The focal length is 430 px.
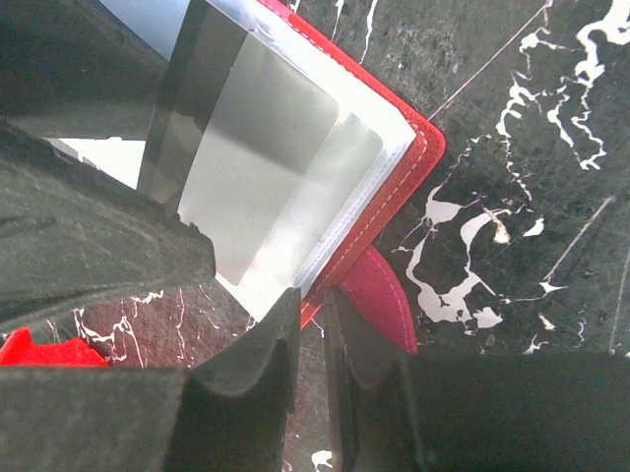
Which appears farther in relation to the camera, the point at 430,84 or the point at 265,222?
the point at 265,222

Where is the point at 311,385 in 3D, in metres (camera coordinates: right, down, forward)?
(-0.001, 0.063, 0.179)

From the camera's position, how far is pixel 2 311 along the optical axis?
0.289 ft

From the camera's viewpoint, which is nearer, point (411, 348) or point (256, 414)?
point (256, 414)

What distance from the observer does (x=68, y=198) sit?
0.077 m

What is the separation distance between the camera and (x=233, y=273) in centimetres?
16.4

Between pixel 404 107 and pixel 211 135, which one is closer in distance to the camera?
pixel 404 107

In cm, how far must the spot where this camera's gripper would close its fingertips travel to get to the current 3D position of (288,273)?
1.1

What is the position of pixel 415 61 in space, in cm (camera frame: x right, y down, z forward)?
(2.6, -4.4, 10.8)

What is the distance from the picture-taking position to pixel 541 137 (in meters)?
0.098

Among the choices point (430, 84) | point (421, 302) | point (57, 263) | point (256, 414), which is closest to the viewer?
point (256, 414)

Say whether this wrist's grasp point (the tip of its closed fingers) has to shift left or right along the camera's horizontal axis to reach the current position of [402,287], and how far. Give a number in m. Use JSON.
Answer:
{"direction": "right", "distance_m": 0.028}

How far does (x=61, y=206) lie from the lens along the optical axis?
0.255ft

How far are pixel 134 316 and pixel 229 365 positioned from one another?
7.64 inches

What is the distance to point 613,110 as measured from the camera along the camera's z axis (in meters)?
0.088

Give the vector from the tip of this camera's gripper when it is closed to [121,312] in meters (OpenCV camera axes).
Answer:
(-0.116, 0.025, 0.108)

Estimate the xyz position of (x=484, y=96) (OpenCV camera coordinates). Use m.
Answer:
(0.041, -0.033, 0.102)

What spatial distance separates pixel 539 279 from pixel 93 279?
4.23 inches

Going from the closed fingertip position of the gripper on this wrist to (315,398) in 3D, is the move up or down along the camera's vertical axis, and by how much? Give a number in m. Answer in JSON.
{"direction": "down", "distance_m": 0.049}

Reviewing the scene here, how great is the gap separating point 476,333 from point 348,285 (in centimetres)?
4.2

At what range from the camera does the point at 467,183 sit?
0.366 feet

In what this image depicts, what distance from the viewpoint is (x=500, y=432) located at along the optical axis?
0.030 metres

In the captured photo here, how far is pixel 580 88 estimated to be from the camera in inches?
3.57

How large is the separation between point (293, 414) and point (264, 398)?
13.6 cm

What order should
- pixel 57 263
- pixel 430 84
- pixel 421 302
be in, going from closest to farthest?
pixel 57 263
pixel 430 84
pixel 421 302

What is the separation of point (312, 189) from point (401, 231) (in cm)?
3.0
